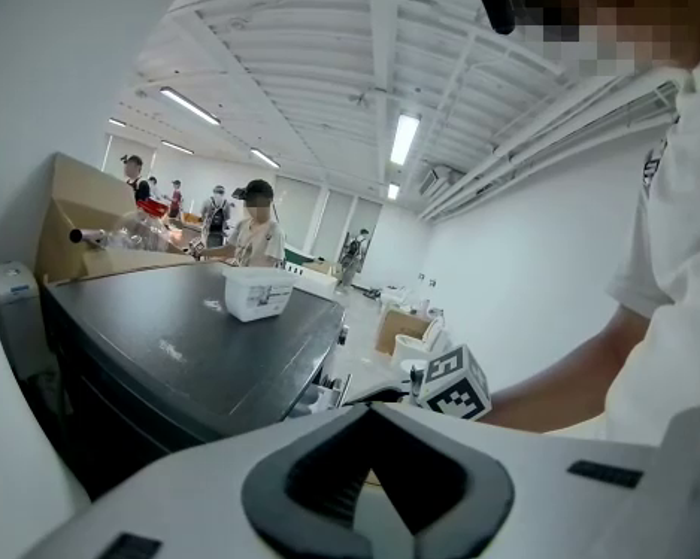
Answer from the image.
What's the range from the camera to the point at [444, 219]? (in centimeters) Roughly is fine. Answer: It's 425 cm away.
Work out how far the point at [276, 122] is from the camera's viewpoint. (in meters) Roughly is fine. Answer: Looks like 3.30 m.
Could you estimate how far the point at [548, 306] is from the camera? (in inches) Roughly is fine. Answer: Looks like 48 in.
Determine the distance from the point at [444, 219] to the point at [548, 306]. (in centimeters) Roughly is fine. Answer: Somewhere around 340 cm.
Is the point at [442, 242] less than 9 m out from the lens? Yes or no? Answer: Yes.
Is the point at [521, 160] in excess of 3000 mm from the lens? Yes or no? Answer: No.
